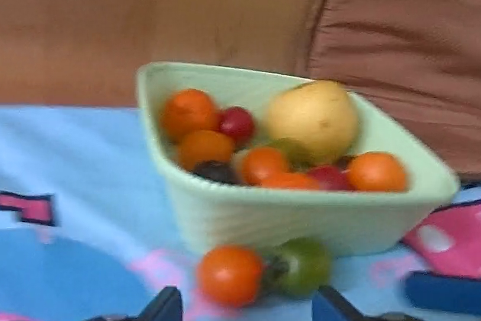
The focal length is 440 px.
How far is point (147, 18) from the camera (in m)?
0.362
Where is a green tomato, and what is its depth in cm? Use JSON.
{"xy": [303, 267], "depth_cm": 19.7}
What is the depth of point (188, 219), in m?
0.200
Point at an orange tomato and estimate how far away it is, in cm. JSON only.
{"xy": [230, 274], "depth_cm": 18.3}
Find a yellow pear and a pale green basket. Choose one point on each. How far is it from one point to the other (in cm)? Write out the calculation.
Yellow pear: at (312, 120), depth ~ 28.7 cm
Pale green basket: at (303, 217), depth ~ 19.8 cm
Offset in the image plane ~ 6.1 cm
Depth offset = 28.7 - 19.8 = 8.9 cm
Distance = sqrt(offset in the image plane**2 + depth offset**2) = sqrt(6.1**2 + 8.9**2) = 10.8 cm
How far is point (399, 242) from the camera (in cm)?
26.7
